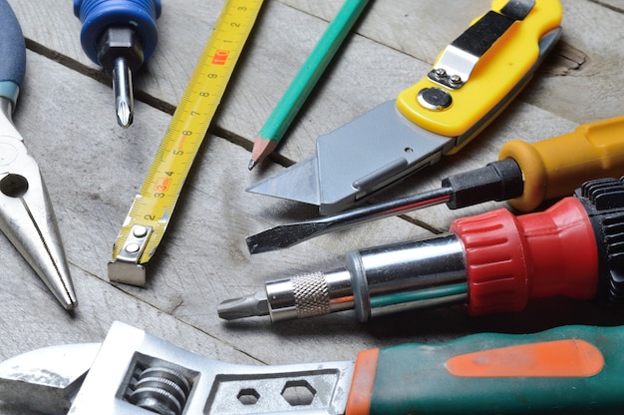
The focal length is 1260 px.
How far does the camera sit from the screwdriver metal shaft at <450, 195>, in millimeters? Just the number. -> 432
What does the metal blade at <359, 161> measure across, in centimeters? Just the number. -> 2.7
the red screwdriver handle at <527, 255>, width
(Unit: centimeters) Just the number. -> 2.7
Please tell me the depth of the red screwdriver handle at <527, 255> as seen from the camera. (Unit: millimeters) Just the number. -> 403
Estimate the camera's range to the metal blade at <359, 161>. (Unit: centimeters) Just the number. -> 45.0
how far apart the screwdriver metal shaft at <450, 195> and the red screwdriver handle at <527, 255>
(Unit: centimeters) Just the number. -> 4.1
